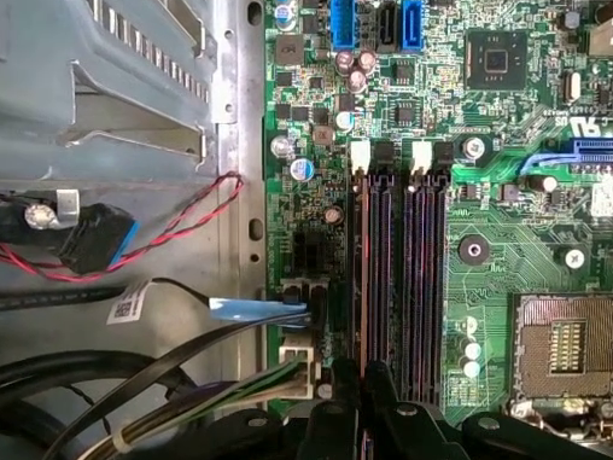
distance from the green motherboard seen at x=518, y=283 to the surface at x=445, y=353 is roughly 39 mm
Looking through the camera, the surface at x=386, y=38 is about 169 mm away.
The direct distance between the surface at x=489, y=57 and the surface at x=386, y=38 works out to 40 mm.
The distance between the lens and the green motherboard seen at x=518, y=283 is 181 mm.
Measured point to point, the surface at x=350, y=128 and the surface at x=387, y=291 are 62 mm apart.
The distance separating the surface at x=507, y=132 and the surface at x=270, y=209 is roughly 94 mm.
